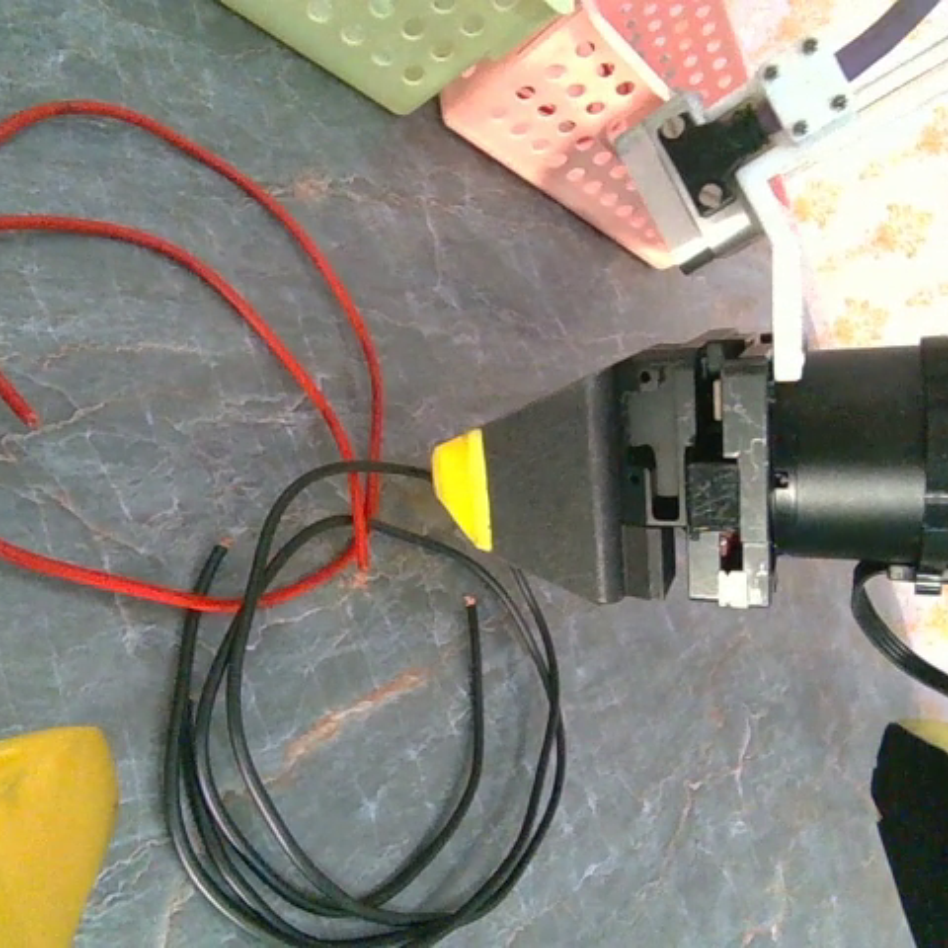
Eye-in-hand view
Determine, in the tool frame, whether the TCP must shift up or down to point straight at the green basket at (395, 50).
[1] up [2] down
1
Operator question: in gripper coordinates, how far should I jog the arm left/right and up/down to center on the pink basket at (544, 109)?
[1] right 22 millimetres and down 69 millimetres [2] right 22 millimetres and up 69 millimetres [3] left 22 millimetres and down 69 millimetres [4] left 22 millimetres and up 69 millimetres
2
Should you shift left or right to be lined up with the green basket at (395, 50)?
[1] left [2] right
1
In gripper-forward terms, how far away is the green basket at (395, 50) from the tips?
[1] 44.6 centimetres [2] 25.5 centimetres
2
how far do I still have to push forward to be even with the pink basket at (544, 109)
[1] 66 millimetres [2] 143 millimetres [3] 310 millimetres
3
